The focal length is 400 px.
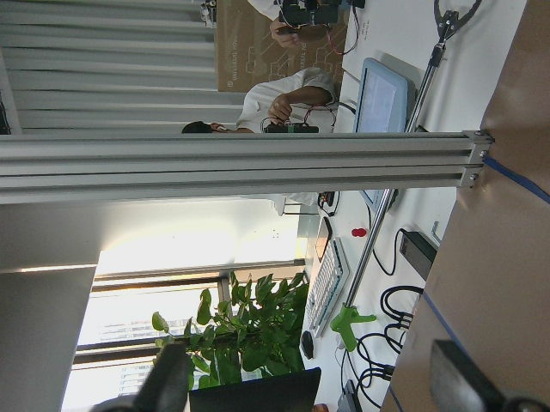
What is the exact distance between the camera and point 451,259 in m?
0.549

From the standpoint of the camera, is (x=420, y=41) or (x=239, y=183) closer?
(x=239, y=183)

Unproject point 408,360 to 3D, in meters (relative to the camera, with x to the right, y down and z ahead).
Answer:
(0.224, 0.262, 0.678)

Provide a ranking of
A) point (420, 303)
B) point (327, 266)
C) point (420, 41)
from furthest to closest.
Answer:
point (327, 266)
point (420, 41)
point (420, 303)

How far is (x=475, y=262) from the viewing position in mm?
503

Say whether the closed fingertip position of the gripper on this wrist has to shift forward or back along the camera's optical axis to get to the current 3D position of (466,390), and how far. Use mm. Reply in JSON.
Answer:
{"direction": "back", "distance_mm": 43}

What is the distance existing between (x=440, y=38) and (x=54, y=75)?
3.068 m

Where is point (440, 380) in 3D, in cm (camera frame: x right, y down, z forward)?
(5.6, 6.0, 13.6)

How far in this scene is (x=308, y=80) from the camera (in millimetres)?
1438

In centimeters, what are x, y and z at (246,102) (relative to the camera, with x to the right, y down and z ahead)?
(-11.5, -39.1, 150.9)

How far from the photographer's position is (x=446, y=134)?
0.463 metres

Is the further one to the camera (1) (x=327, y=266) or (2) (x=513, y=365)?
(1) (x=327, y=266)

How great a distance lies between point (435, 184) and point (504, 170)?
0.073m

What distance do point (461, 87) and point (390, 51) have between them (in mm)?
259

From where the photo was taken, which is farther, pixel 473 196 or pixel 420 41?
pixel 420 41

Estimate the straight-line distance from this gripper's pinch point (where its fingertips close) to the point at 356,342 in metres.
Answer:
0.875

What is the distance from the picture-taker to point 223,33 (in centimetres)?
261.3

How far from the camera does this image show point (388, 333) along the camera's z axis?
0.822 m

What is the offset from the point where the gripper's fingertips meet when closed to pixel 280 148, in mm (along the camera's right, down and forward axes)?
(-8, -118, 253)

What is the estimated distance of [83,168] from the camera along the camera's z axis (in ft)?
1.254

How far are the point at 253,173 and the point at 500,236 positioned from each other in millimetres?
293

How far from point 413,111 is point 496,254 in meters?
0.318

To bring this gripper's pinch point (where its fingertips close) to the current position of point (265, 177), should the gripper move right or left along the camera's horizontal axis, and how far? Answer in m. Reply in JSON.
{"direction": "left", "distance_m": 0.024}

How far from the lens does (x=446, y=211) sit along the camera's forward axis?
0.680m

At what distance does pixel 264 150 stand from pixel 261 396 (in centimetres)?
75.2

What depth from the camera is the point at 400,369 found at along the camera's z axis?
0.703 m

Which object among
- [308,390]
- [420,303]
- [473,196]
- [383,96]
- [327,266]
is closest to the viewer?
[473,196]
